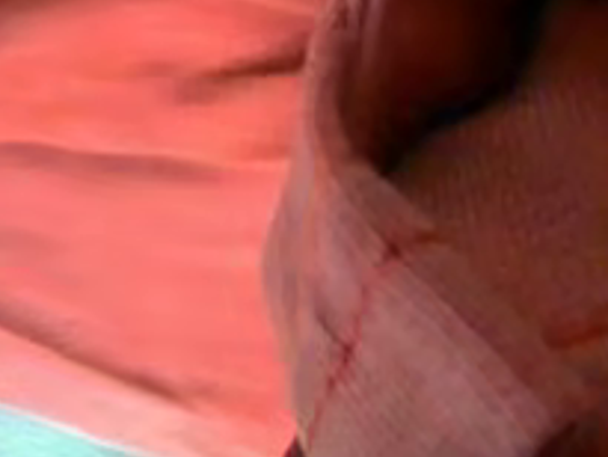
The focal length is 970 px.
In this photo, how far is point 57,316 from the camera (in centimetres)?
23.3

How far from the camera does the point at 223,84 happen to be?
0.602ft

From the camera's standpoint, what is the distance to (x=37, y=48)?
0.632 feet

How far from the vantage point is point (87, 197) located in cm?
21.1

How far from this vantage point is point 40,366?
244 millimetres

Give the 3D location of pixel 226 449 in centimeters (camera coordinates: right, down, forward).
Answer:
(-1.8, 5.3, 23.3)

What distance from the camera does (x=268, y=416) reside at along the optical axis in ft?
0.726

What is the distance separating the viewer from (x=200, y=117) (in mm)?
188

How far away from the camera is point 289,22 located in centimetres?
16.9

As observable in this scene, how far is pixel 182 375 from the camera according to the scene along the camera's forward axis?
0.227 meters
